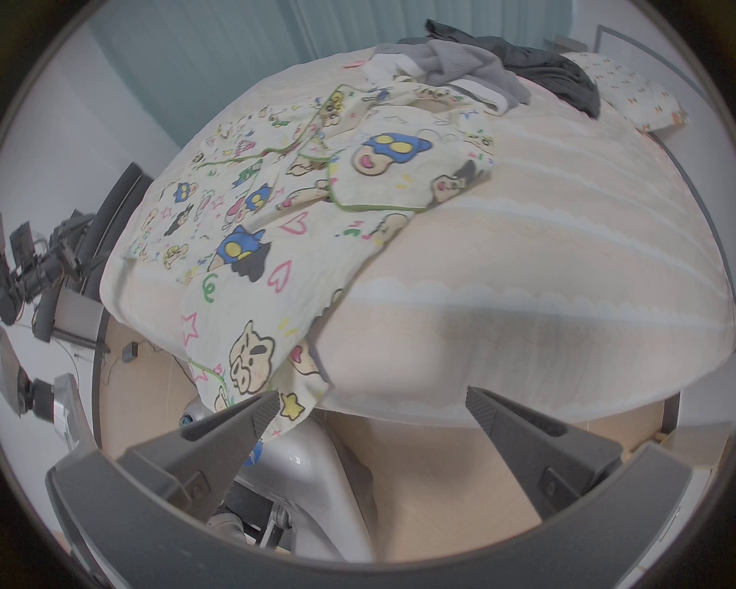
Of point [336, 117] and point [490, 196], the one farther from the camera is point [336, 117].
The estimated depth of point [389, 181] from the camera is 128 millimetres.
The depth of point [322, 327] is 126 millimetres.
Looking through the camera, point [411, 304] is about 121 millimetres away.
